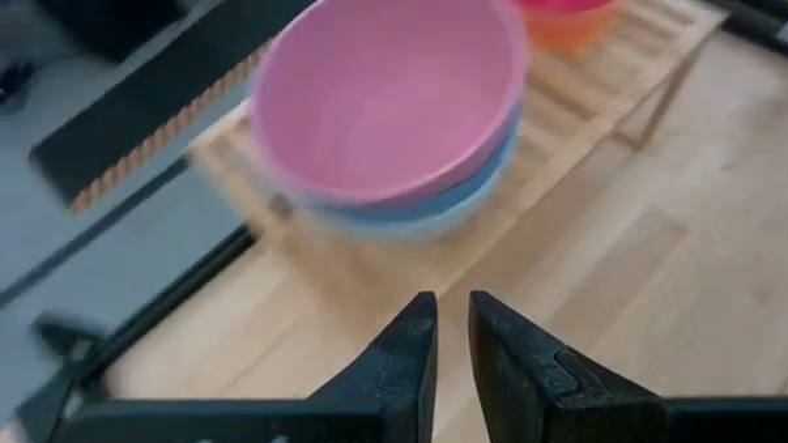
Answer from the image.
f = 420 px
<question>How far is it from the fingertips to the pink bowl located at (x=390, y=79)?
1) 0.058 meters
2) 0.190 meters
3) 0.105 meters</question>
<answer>2</answer>
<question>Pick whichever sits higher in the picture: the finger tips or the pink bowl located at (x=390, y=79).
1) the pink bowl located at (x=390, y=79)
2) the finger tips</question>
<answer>1</answer>
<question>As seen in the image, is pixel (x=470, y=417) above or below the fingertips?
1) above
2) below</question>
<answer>2</answer>
